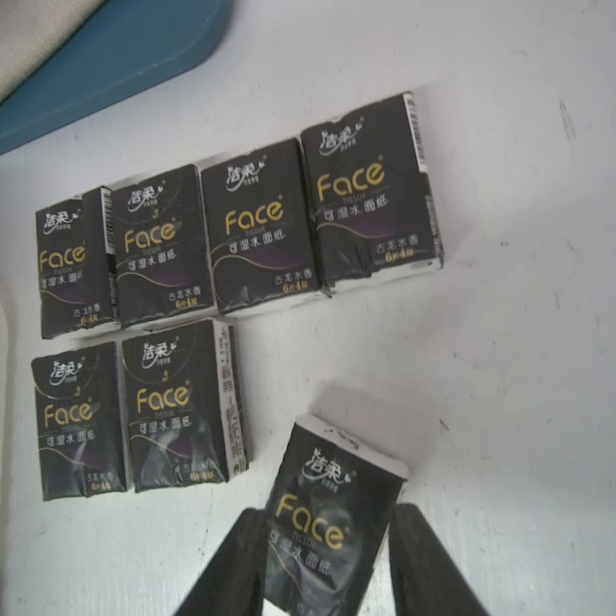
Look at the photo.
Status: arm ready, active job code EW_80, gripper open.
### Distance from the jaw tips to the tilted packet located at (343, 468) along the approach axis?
About 2.6 cm

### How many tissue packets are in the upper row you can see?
There are four packets in the upper row.

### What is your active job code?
EW_80

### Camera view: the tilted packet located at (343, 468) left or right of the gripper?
Right

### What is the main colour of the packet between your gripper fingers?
Black

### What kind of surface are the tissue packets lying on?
They are lying on a white, slightly scuffed flat surface.

